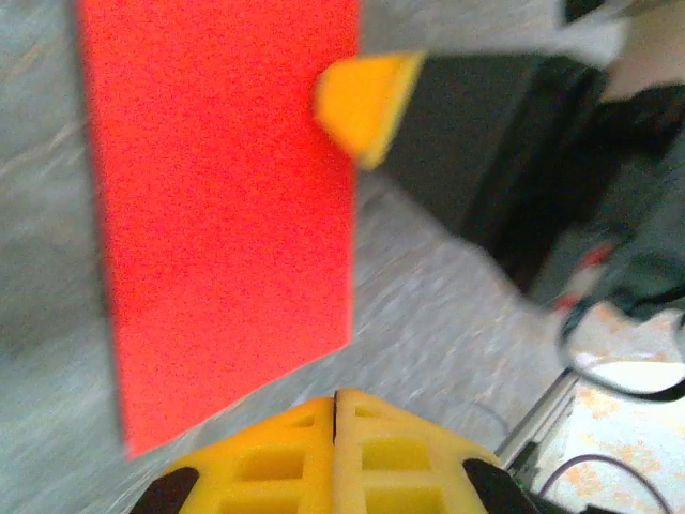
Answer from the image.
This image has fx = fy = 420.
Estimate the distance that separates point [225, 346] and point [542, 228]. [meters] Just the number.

0.103

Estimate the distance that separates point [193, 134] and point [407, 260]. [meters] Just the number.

0.128

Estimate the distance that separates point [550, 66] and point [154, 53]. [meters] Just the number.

0.106

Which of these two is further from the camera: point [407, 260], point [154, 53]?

point [407, 260]

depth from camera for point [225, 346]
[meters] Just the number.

0.138

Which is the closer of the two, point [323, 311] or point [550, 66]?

point [550, 66]

